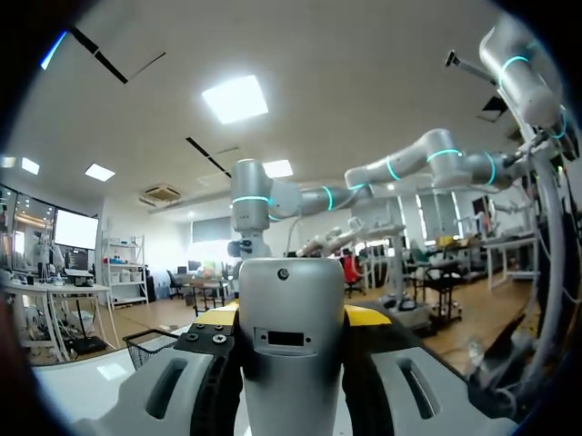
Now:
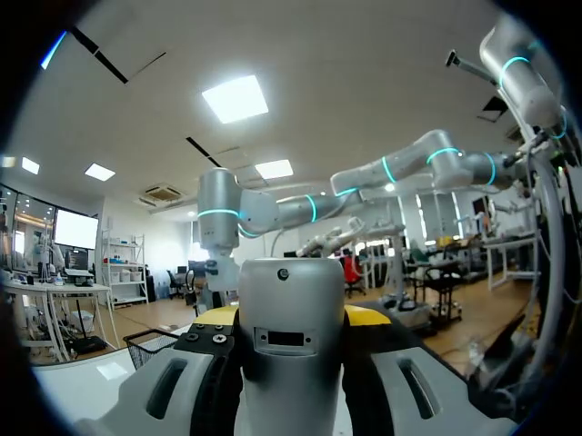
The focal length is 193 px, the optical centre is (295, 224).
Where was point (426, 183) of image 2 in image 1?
[425, 182]
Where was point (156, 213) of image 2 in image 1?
[156, 213]
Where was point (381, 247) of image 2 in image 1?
[381, 247]
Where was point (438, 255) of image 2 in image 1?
[438, 255]
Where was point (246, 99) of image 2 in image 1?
[247, 99]
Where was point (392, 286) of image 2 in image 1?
[392, 286]
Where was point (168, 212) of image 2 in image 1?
[168, 212]
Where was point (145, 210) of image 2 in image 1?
[144, 210]
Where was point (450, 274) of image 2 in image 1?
[450, 274]
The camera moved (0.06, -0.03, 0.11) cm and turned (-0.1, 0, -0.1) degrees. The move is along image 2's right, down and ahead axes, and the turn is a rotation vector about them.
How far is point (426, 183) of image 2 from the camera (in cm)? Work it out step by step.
Match in image 1: (425, 182)
Lens distortion: too large to triangulate
Depth ~ 405.1 cm
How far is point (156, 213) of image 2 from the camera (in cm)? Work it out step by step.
Match in image 1: (156, 213)
Lens distortion: too large to triangulate
Depth ~ 441.0 cm
